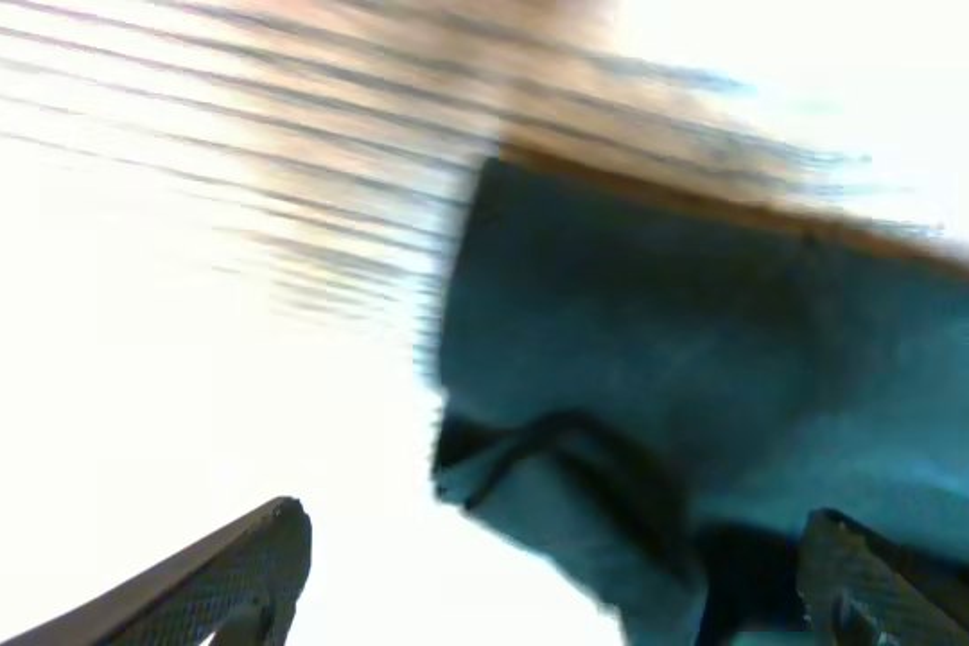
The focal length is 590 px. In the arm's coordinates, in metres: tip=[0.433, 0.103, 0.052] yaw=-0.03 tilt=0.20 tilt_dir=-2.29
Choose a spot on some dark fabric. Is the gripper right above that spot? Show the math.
Dark fabric: at (718, 377)
Where the gripper would land: (583, 340)
Error right in the image ≈ 0.032 m
Error up in the image ≈ -0.006 m
Image right, in the arm's axes = (cos(yaw), sin(yaw)) = (cos(-0.03), sin(-0.03)) = (1.000, -0.030)
Image up, in the arm's axes = (-sin(yaw), cos(yaw)) = (0.030, 1.000)
Move = error right × image right + error up × image up = 0.032 × (1.000, -0.030) + (-0.006) × (0.030, 1.000) = (0.032, -0.007) m
Target = tip + move = (0.433, 0.103) + (0.032, -0.007) = (0.465, 0.096) m
Length of the move = √(0.032² + (-0.007)²) = 0.033 m
Lined up (within 0.02 m)? 0.033 ≥ 0.02, so no
